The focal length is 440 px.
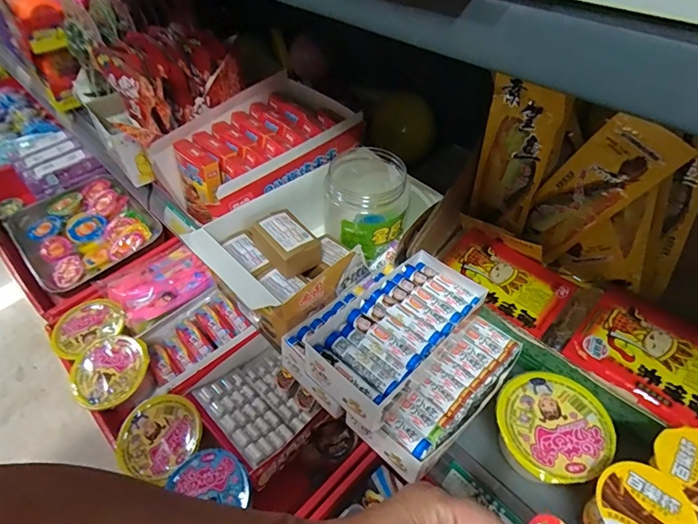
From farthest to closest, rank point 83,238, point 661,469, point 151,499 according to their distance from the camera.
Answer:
1. point 83,238
2. point 661,469
3. point 151,499

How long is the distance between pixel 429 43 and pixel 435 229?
302mm

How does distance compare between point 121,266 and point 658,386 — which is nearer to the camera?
point 658,386

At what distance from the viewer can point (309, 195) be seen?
1.824 feet

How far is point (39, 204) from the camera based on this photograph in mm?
854

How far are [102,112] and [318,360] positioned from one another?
1.958 feet

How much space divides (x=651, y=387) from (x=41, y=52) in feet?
3.363

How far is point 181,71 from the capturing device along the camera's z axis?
567mm

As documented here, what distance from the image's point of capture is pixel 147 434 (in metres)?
0.505

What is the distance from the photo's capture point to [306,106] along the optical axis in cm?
57.2

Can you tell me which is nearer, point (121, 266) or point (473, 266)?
point (473, 266)

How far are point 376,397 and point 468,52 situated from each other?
0.826ft

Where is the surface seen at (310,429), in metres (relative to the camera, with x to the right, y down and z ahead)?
(-0.045, 0.195, 0.511)

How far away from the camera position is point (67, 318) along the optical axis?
63.2cm

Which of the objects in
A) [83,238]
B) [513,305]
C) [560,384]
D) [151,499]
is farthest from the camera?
[83,238]

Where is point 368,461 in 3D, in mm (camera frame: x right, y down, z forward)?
(21, 219, 484)

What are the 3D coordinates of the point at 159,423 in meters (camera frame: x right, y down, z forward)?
(-0.219, 0.186, 0.509)

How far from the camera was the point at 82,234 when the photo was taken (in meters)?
0.810

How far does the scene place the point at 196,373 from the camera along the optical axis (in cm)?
55.0

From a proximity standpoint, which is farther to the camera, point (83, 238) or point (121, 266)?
point (83, 238)

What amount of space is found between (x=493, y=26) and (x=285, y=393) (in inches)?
18.54

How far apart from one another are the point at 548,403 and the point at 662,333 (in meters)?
0.171

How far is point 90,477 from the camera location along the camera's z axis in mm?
259
